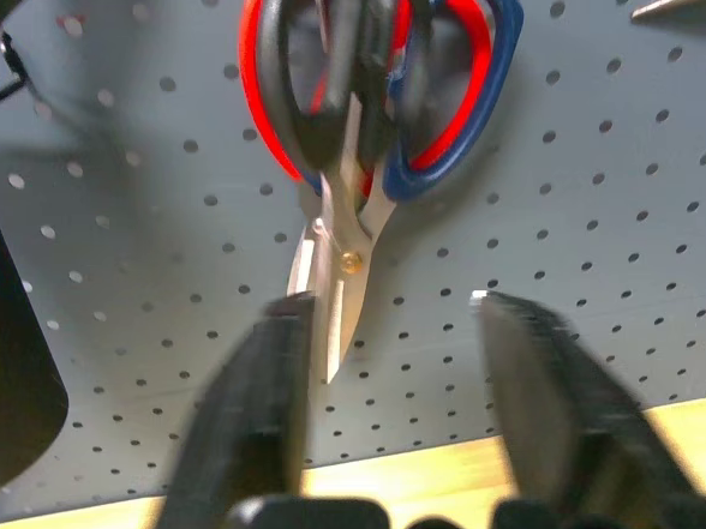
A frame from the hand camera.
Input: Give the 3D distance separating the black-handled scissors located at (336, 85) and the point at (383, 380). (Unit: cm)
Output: I'd say 19.0 centimeters.
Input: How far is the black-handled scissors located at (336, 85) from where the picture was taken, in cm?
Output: That's 13.1 centimeters.
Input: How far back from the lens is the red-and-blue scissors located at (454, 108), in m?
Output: Approximately 0.185 meters.
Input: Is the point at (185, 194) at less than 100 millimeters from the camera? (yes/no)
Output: no
